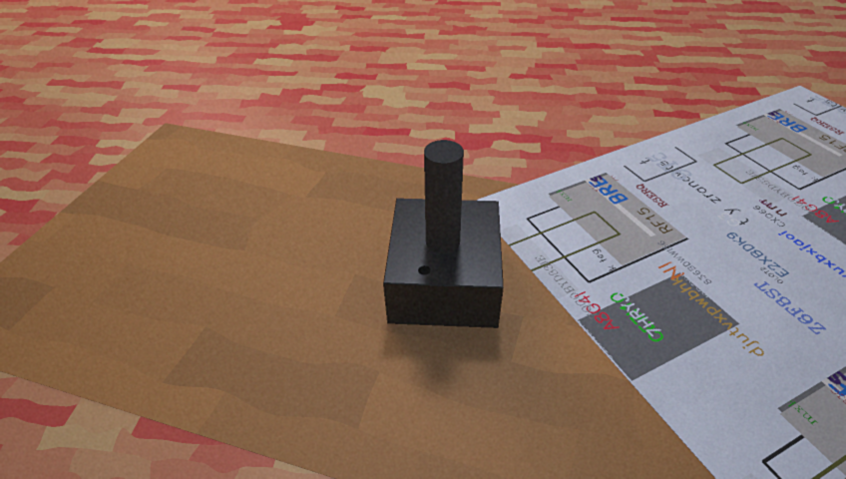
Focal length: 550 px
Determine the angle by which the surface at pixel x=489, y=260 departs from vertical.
90°
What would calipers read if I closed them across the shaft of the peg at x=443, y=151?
0.017 m
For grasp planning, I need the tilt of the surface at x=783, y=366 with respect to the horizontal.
0°
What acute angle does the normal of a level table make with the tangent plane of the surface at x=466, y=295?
0°
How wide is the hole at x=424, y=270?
0.006 m
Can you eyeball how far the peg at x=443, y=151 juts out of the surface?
0.053 m
